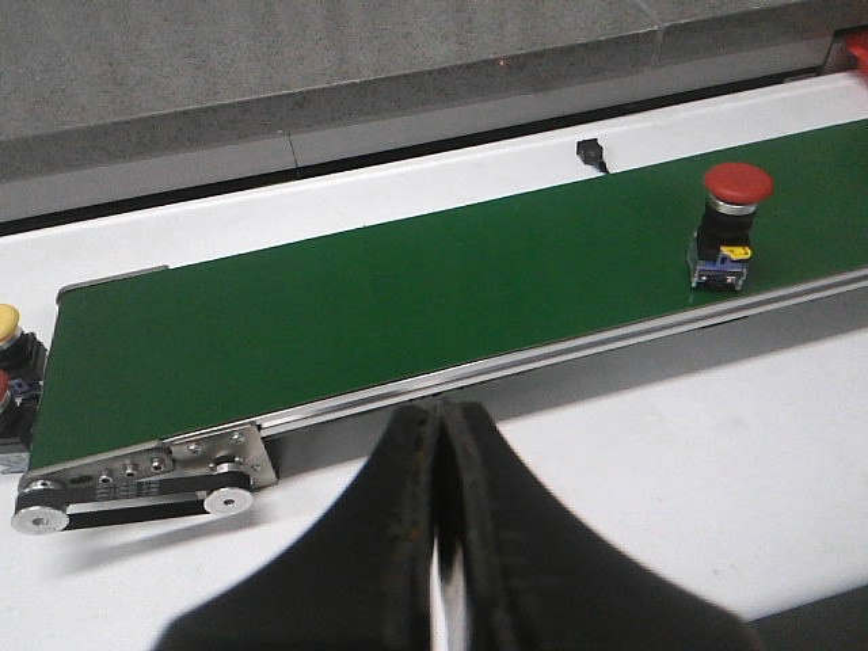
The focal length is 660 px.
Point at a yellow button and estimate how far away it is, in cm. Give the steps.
Position in the image: (7, 327)
Edge pixels: (10, 304), (10, 341)
Size in pixels = 341 - 304 = 37 px
Actual size ≈ 2.7 cm
Distance = focal length · actual size / size in pixels = 660 · 2.7 / 37 = 48.2 cm
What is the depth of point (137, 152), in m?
0.610
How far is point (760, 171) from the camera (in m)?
0.410
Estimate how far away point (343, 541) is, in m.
0.074
